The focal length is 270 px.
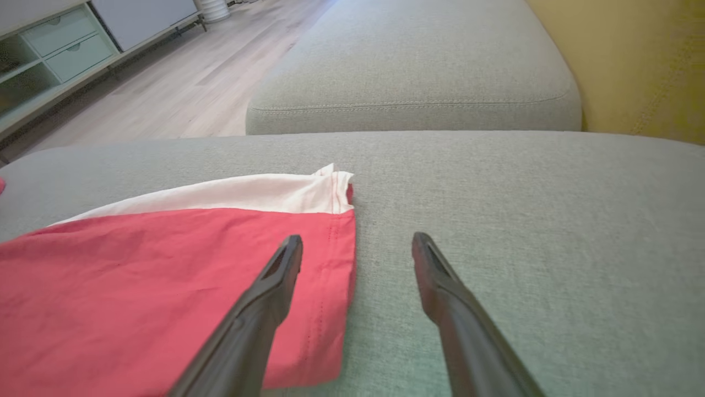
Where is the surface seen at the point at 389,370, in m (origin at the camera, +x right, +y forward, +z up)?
(0.019, 0.137, -0.076)

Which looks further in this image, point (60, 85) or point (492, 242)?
point (60, 85)

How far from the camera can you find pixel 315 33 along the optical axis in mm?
608

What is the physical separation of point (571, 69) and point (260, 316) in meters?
0.595

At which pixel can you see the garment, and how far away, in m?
(138, 287), 0.169 m

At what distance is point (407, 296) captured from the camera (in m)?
0.160

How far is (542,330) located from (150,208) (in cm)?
27.3

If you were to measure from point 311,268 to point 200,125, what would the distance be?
1350 mm

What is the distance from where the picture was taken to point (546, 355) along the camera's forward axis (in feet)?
0.431

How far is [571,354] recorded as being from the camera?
5.12 inches

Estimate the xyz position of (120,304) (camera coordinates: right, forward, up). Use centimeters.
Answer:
(-14.3, 16.2, -5.1)

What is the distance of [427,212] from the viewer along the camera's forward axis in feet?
0.658

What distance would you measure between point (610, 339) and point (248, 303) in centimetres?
17.4

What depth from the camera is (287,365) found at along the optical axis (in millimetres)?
128

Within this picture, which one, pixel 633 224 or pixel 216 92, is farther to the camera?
pixel 216 92

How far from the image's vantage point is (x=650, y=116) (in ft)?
1.009

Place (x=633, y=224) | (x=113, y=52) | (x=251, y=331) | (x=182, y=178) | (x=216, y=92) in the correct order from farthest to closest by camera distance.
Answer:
(x=113, y=52) > (x=216, y=92) > (x=182, y=178) > (x=633, y=224) > (x=251, y=331)

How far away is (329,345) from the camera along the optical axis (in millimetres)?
135
